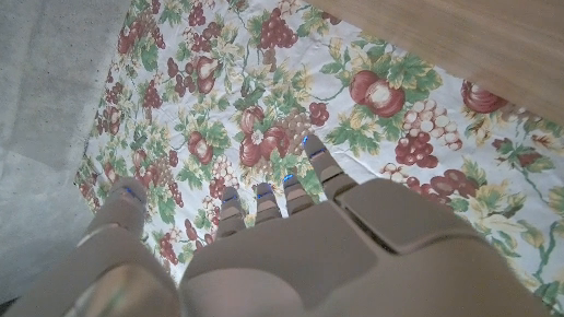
How far does the camera sit from the spot at pixel (140, 62)? Roughly is fine. Reply in plain English.
Answer:
That's 72 centimeters.
How far is the spot at pixel (292, 47) to the spot at pixel (524, 30)? Roughly is fine. Reply in plain English.
Answer:
The distance is about 35 centimeters.
What distance is the spot at pixel (292, 47) from the camera at? Roughly is fine. Reply in plain English.
Answer:
Roughly 52 centimeters.
What depth would a depth sensor at the camera report for the spot at pixel (282, 62)? Roughly is fine. Reply in plain English.
Answer:
I'd say 53 centimeters.
How far away from the viewer does the spot at pixel (25, 258) sit? Roughly is fine. Reply in plain English.
Answer:
The spot at pixel (25, 258) sits about 94 centimeters away.
